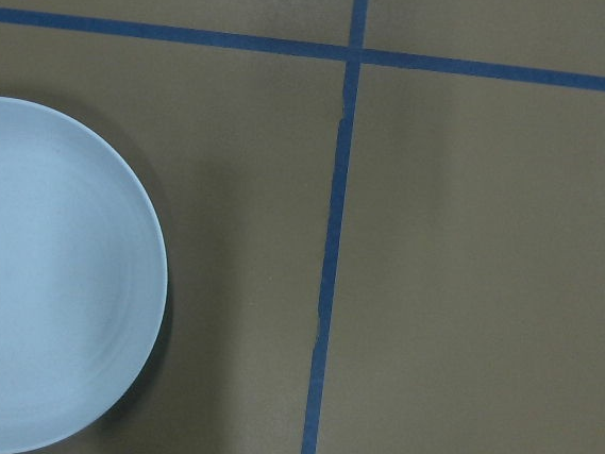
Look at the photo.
Query: Measure how far point (144, 281) and the blue plate @ (36, 276) are from each other.
Result: 7.6 cm
Query: the depth at point (353, 220)?
Result: 34.2 cm
Query: What's the length of the vector from point (245, 45) to point (353, 220)?
Result: 14.2 cm
Query: What's the depth to the blue plate @ (36, 276)?
Result: 33.2 cm
Query: Find the depth of point (238, 433).
Result: 34.0 cm
Query: I'd like the distance from the camera to point (534, 234).
Result: 34.6 cm
Query: From the camera, how far is point (319, 443)?
Result: 34.2 cm
